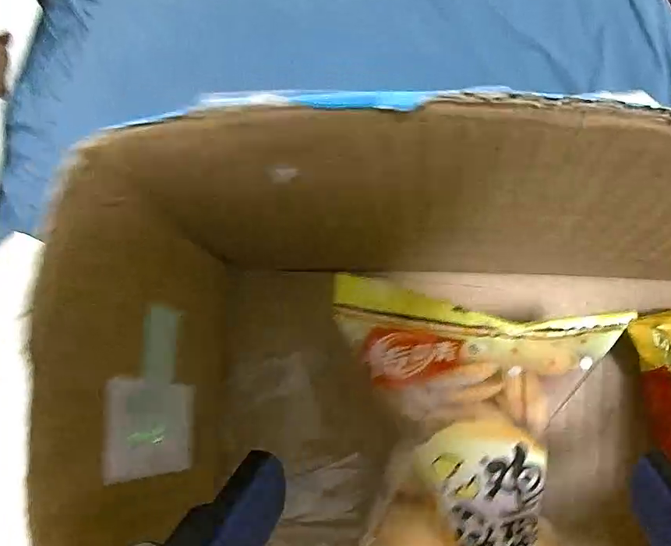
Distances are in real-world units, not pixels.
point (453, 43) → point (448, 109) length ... 63.9 centimeters
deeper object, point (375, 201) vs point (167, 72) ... point (167, 72)
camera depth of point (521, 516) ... 11.5 centimeters
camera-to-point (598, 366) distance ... 16.2 centimeters
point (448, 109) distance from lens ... 8.6 centimeters
